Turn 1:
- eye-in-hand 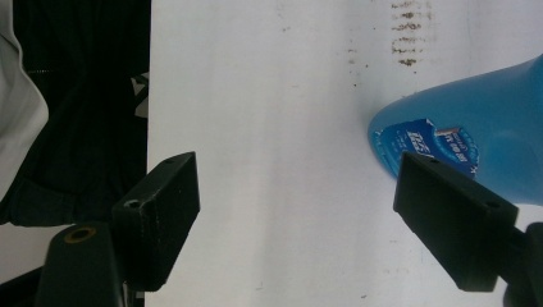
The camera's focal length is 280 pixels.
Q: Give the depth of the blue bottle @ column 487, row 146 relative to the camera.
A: About 133 mm.
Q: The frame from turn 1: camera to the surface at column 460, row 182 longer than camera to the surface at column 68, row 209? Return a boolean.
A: false
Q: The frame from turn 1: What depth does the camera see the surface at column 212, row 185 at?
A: I'd estimate 248 mm.
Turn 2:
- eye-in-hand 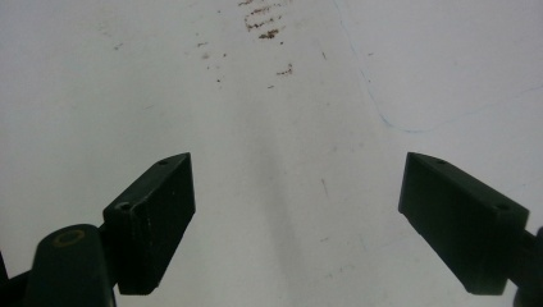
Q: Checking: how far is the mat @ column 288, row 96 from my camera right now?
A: 223 mm.
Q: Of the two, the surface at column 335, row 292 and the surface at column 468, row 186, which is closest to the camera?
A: The surface at column 468, row 186.
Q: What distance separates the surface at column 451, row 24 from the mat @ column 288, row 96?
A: About 158 mm.
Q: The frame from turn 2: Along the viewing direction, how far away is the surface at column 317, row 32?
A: It's roughly 229 mm from the lens.
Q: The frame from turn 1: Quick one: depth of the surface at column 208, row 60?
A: 252 mm, roughly.
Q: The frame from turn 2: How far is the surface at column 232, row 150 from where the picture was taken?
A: 215 mm from the camera.
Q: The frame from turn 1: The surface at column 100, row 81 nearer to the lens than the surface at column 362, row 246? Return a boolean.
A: false
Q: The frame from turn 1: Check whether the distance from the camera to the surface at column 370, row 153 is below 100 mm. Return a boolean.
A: false
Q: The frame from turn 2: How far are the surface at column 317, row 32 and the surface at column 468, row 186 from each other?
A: Close to 190 mm.
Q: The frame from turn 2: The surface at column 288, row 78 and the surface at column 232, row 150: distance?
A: About 73 mm apart.
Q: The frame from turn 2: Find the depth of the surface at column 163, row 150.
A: Approximately 212 mm.
